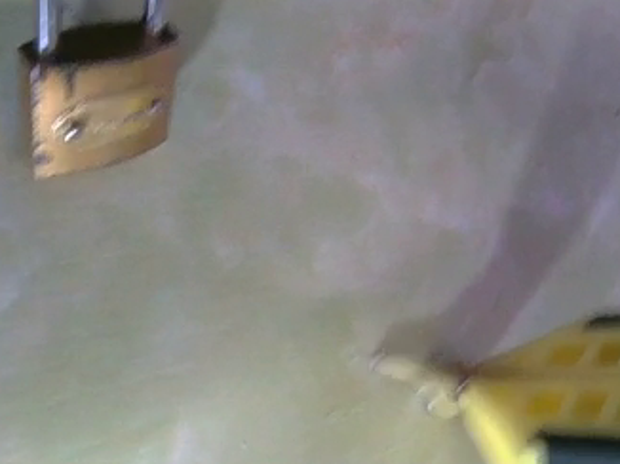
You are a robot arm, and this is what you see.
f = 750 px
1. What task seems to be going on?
A yellow gripper seems to be working near a padlock, perhaps to handle or unlock it.
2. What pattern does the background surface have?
Mottled
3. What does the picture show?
A blurry close view shows a brass padlock at the upper left and a yellow gripper at the lower right, against a pale, mottled surface with a shadow across it.
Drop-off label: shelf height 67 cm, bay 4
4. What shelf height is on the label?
67 cm
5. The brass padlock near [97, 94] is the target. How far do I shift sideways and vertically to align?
left 4.0 cm; up 2.1 cm
